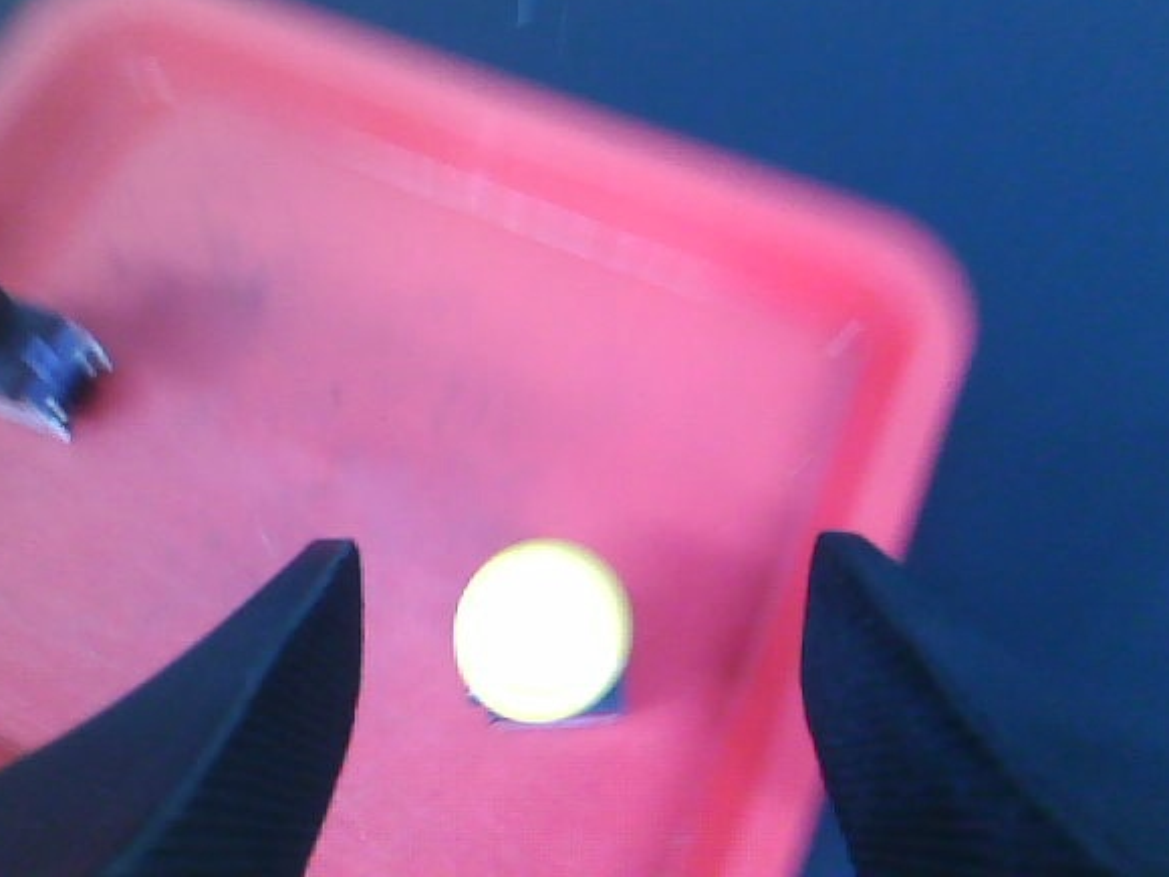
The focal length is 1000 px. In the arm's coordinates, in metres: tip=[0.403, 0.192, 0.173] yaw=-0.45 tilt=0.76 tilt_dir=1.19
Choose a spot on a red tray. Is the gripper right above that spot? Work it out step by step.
Red tray: pixel (430, 311)
Spot straight below the gripper: (597, 682)
Offset right in the picture: about -0.059 m
Offset up in the picture: about 0.125 m
Picture right, in the arm's axes = (cos(yaw), sin(yaw)) = (cos(-0.45), sin(-0.45)) = (0.900, -0.435)
Picture up, in the arm's axes = (-sin(yaw), cos(yaw)) = (0.435, 0.900)
Move = offset right * picture right + offset up * picture up = -0.059 * (0.900, -0.435) + 0.125 * (0.435, 0.900) = (0.001, 0.138) m
New position = tip + move = (0.403, 0.192) + (0.001, 0.138) = (0.404, 0.330) m
Length of the move = sqrt(0.001^2 + 0.138^2) = 0.138 m
Lined up (within 0.02 m)? 0.138 >= 0.02, so no
